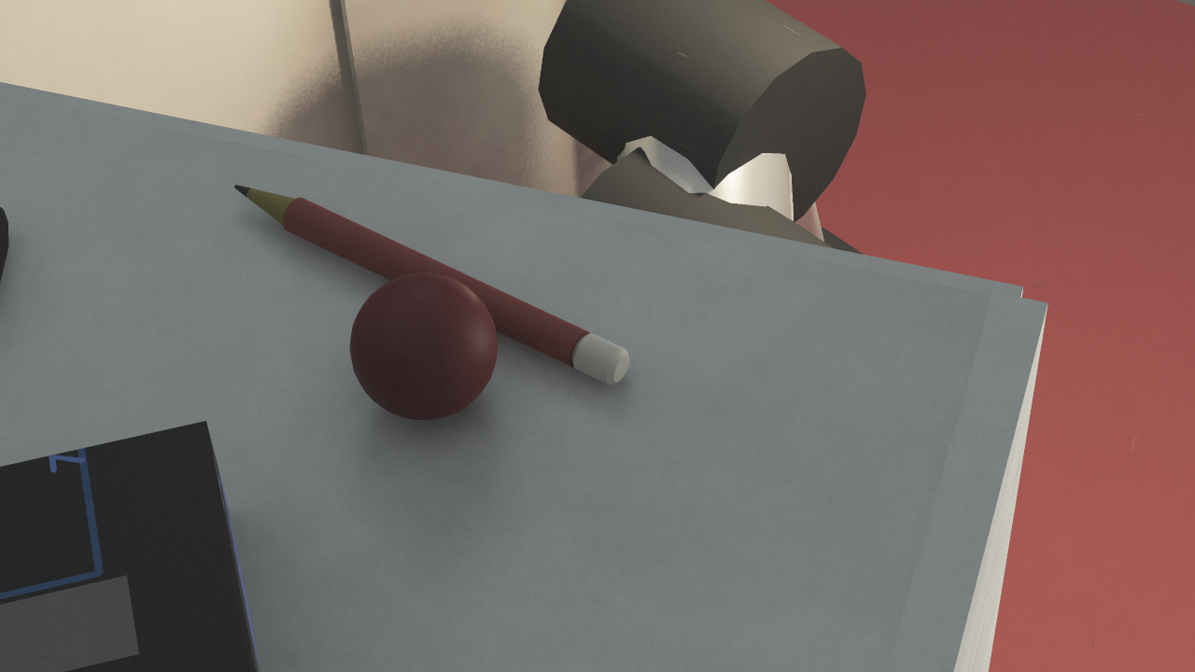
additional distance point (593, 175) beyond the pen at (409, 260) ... 0.691 meters
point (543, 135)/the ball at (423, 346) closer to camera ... the ball at (423, 346)
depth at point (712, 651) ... 0.398 meters
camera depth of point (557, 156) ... 1.125 meters
